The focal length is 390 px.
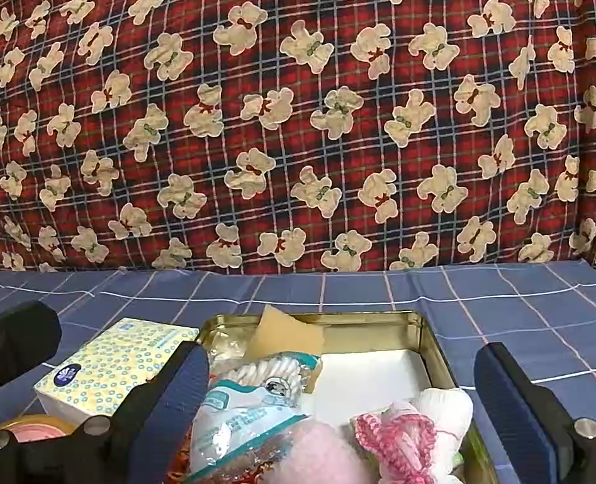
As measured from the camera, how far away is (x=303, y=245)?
0.58 meters

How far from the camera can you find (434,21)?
46.1 centimetres

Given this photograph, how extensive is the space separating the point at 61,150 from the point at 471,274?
666mm

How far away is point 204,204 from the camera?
557mm

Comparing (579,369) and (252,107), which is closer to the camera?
(579,369)

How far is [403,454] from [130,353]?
0.720ft

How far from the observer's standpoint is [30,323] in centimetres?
9.5

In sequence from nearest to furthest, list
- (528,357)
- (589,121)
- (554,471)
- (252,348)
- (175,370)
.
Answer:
1. (554,471)
2. (175,370)
3. (252,348)
4. (528,357)
5. (589,121)

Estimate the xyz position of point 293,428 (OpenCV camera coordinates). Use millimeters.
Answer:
(-4, 94, 180)

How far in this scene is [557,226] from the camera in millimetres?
528

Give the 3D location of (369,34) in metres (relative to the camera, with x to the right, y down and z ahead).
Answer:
(0.092, -0.286, 0.471)

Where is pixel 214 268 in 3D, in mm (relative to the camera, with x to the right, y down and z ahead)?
(-133, 42, 603)

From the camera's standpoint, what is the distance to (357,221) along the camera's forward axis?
0.56m

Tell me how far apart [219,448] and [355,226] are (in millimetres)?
443

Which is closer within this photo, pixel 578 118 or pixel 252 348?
pixel 252 348

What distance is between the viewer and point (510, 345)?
345 millimetres

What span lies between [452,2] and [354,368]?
0.50 m

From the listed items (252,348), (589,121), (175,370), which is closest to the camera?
(175,370)

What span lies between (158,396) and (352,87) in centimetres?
49.2

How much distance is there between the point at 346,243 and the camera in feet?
1.89

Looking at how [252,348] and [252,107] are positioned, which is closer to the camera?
[252,348]

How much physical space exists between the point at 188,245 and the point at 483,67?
1.691ft

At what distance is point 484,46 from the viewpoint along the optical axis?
458 millimetres
